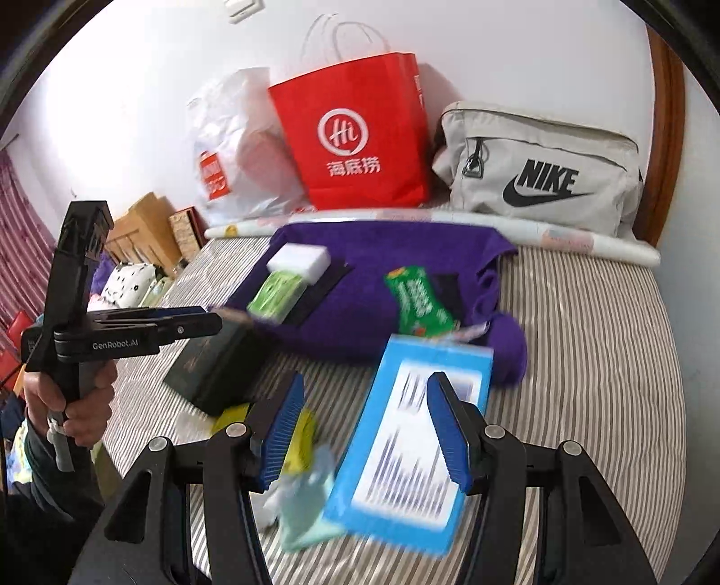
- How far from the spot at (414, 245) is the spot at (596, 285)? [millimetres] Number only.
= 270
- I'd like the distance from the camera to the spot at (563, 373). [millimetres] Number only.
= 224
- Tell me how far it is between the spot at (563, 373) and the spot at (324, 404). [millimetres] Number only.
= 247
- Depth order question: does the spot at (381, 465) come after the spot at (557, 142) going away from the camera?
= Nope
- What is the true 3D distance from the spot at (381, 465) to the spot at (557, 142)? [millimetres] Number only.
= 435
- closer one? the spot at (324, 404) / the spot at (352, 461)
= spot at (352, 461)
